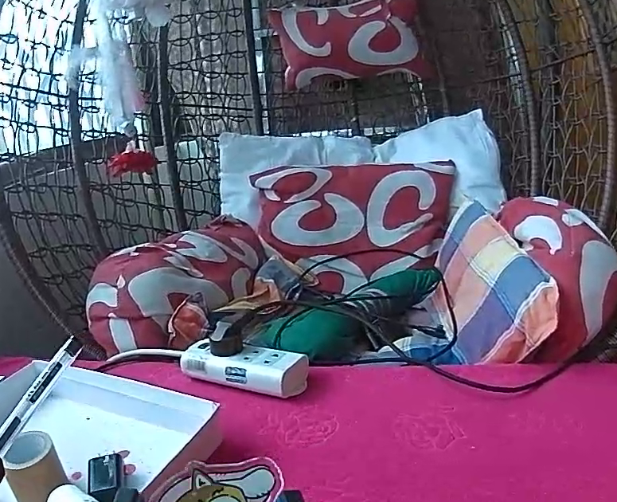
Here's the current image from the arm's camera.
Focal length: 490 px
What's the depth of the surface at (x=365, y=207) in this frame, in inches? 35.4
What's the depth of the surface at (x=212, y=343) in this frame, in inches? 19.0
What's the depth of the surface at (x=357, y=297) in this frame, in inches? 26.5
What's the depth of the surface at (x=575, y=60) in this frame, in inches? 28.2
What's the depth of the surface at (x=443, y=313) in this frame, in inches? 25.3
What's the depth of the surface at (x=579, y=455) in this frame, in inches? 12.9
